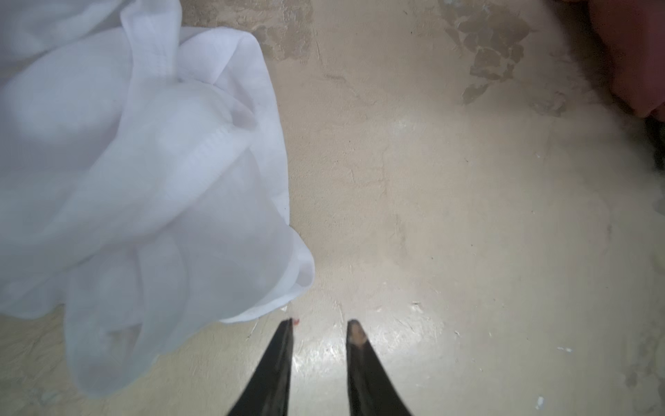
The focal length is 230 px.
[request] Who is nearer to the camera, the point at (556, 248) or the point at (88, 66)?
[reply] the point at (88, 66)
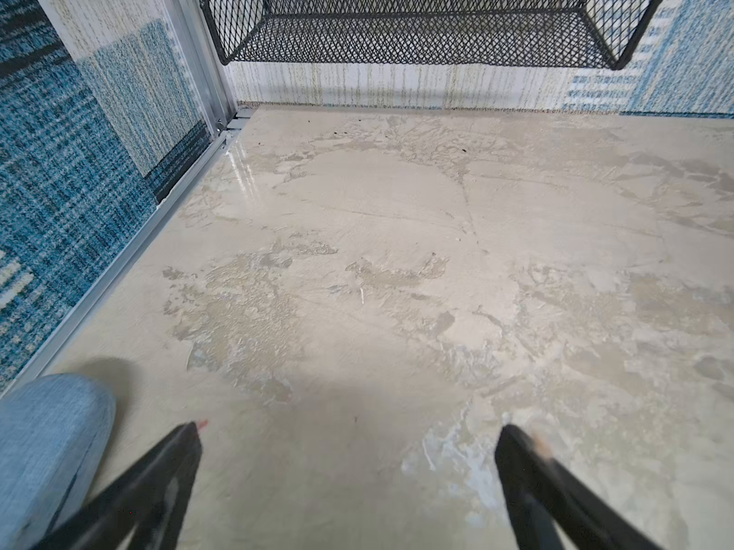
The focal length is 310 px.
[request] Who is nearer to the camera, the point at (660, 510) or the point at (706, 288)?
[reply] the point at (660, 510)
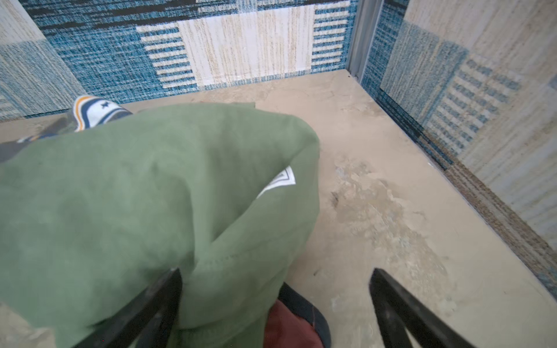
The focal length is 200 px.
[request] Who is nearer to the camera, the point at (171, 162) or the point at (447, 274)?
[reply] the point at (171, 162)
